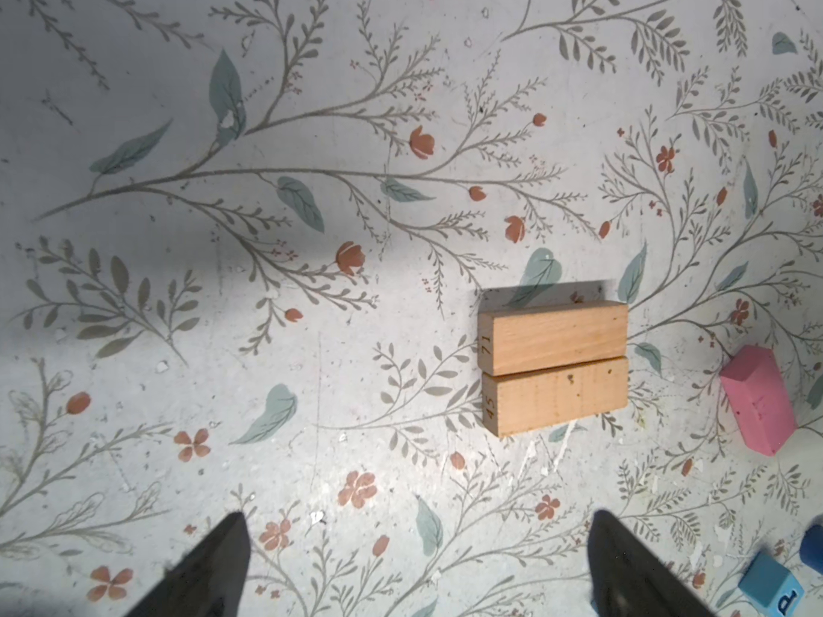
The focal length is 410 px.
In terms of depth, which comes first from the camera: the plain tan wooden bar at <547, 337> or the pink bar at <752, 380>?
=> plain tan wooden bar
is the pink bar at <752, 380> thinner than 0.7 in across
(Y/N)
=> N.
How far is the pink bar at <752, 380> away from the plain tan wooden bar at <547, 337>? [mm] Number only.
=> 149
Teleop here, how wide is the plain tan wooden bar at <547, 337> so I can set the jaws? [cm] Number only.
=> 2.6
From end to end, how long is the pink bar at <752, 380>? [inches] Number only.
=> 2.5
